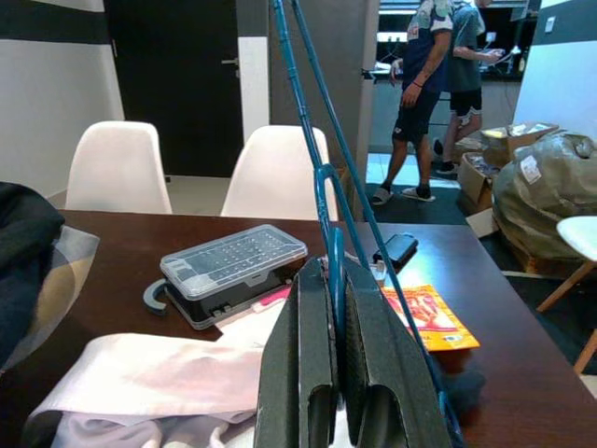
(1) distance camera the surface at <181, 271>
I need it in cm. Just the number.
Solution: 45.6
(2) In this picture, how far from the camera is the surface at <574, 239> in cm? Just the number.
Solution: 128.0
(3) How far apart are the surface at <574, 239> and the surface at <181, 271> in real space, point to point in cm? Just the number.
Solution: 136.3
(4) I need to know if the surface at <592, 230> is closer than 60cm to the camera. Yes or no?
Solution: no
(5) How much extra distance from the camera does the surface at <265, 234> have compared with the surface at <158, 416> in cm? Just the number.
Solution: 29.7
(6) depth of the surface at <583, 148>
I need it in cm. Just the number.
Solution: 165.4
